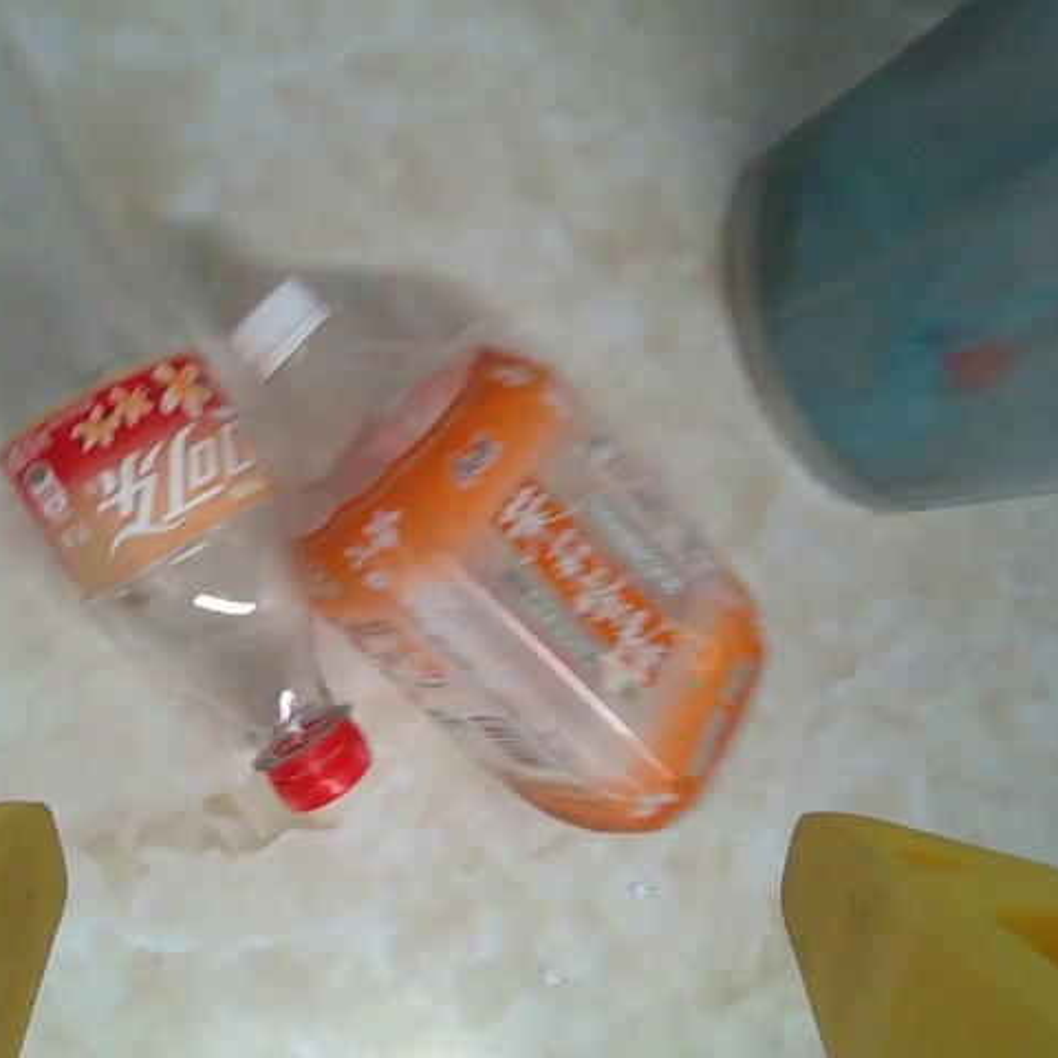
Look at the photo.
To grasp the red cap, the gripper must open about 2.0cm.
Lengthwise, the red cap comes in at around 2.9cm.
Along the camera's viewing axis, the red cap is 24.1cm out.
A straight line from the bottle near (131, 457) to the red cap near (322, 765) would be 9.8cm long.
